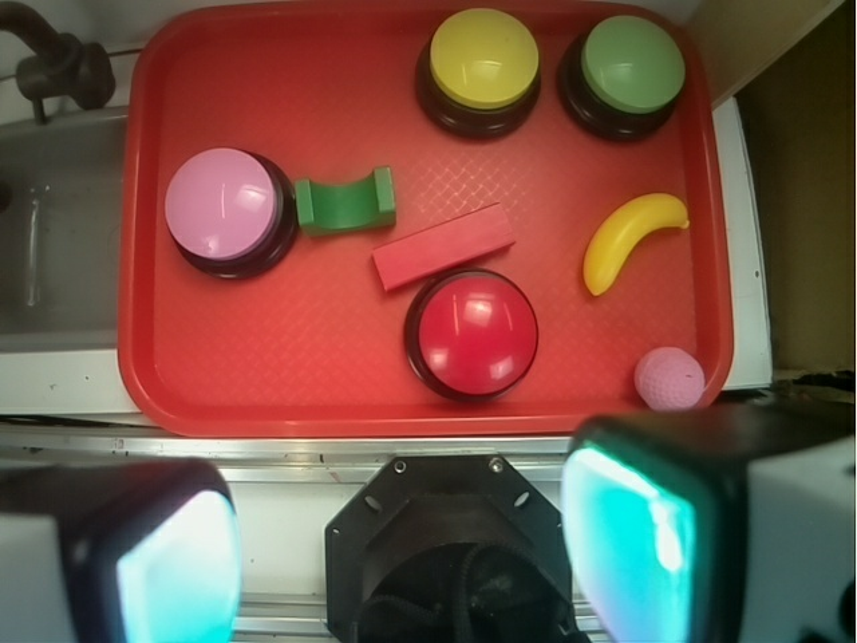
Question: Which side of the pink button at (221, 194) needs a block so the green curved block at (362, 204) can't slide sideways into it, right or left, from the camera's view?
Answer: Right

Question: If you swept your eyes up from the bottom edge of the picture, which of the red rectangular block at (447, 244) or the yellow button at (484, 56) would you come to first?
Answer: The red rectangular block

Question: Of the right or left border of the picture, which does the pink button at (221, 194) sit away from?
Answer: Right

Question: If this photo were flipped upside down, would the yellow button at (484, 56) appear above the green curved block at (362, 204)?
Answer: No

